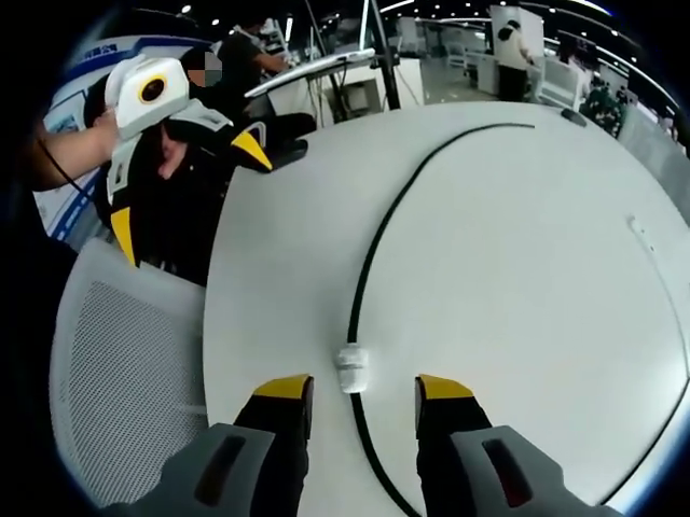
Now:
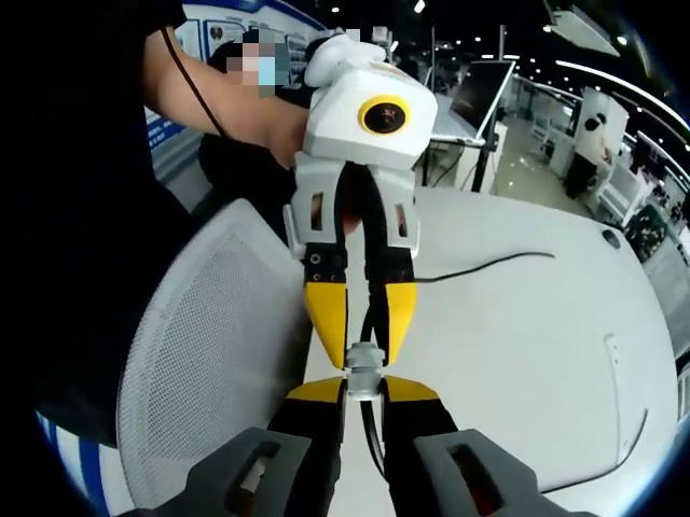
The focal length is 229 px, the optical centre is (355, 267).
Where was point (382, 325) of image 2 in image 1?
moved
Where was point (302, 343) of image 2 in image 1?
hidden
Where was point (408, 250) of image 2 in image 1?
moved
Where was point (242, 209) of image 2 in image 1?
[94, 247]
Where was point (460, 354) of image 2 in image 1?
[432, 331]
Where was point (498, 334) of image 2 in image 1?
[488, 268]
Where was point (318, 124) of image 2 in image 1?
moved
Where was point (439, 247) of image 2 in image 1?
[351, 180]
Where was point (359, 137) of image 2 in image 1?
moved
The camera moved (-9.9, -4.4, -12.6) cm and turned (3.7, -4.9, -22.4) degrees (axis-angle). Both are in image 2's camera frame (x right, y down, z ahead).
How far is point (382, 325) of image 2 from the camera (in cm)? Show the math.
Match in image 1: it moved, so can't triangulate
Estimated depth ≈ 12.5 cm
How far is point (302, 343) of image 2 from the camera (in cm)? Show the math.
Match in image 1: hidden, so can't triangulate
Estimated depth ≈ 33.3 cm
